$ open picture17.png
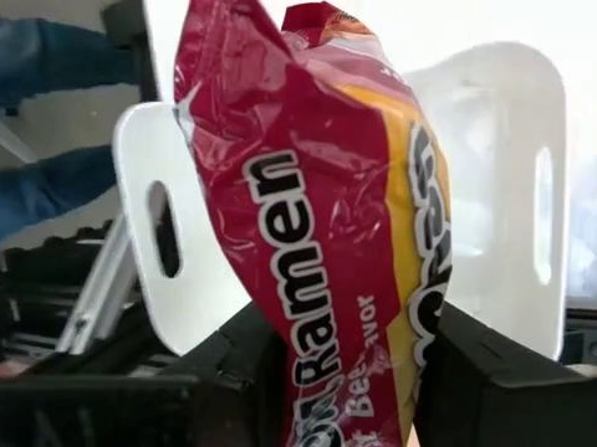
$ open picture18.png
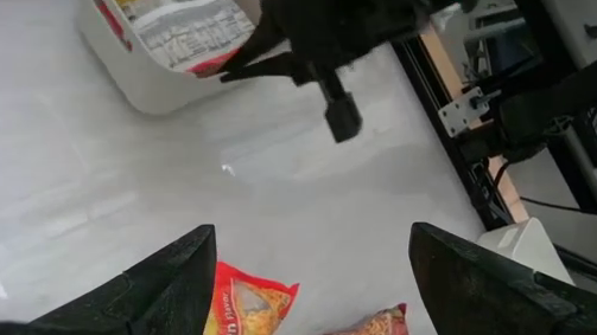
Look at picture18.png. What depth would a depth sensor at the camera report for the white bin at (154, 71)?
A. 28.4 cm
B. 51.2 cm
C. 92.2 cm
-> A
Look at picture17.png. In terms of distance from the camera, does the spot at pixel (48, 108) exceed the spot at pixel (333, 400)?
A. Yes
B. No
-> A
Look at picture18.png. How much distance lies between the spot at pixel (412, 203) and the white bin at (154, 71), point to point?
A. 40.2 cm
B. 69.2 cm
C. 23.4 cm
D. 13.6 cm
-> A
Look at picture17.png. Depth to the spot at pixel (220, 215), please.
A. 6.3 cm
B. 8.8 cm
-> A
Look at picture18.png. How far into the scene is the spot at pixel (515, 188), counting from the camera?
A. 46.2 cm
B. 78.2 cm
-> B
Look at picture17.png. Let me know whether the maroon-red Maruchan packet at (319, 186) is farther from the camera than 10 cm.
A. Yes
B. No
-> B
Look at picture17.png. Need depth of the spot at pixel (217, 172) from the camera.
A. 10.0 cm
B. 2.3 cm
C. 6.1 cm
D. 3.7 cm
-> C
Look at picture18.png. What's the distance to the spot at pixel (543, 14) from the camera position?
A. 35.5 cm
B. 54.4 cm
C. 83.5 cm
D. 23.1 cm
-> C
